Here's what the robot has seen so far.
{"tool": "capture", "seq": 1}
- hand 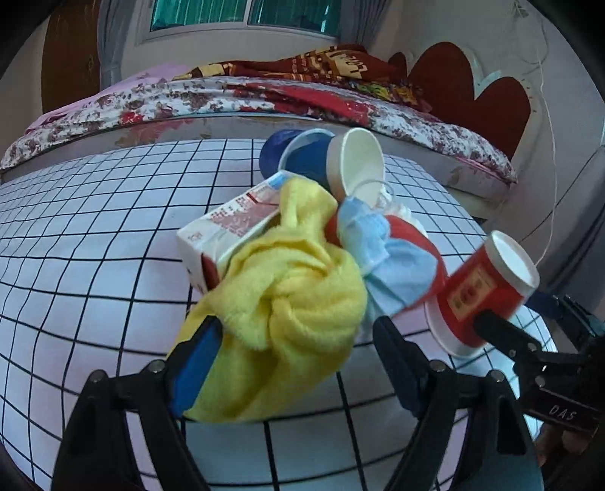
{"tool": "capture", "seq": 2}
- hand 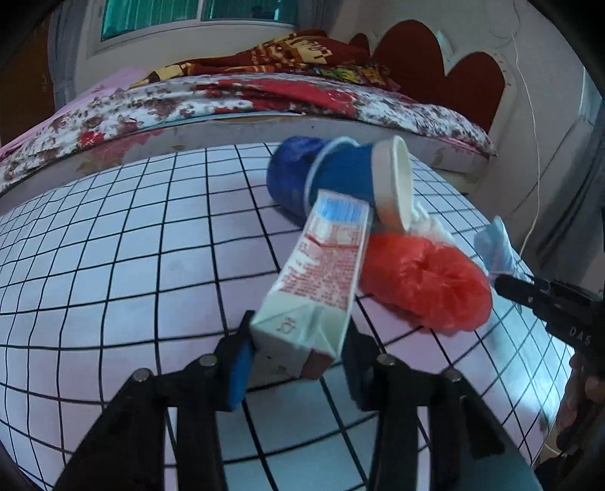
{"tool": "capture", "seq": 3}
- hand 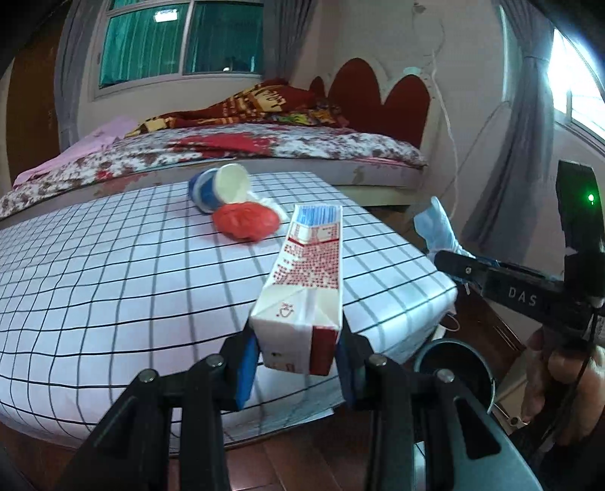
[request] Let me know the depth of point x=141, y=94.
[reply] Roughly 1.238 metres from the viewpoint.
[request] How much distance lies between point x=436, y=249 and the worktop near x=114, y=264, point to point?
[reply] Close to 0.394 metres.
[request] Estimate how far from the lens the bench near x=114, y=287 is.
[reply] Close to 0.225 metres.
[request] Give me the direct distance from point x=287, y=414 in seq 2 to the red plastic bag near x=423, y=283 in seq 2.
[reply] 0.107 metres
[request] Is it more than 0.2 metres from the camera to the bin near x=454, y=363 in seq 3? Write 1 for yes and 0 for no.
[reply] 1
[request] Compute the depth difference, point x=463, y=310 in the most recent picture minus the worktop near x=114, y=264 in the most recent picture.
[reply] Roughly 0.589 metres farther from the camera.
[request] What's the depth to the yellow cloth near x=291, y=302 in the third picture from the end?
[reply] About 0.098 metres.
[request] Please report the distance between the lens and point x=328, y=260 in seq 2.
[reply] The depth is 0.109 metres.
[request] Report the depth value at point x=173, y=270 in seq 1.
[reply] Its depth is about 0.157 metres.
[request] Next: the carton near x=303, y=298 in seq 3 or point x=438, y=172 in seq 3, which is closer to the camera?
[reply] It looks like the carton near x=303, y=298 in seq 3 is nearer.
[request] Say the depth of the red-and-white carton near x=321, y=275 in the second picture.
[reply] Estimated at 0.104 metres.
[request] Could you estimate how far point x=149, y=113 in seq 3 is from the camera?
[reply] I'd say 1.364 metres.
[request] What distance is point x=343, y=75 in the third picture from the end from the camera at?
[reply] About 0.971 metres.
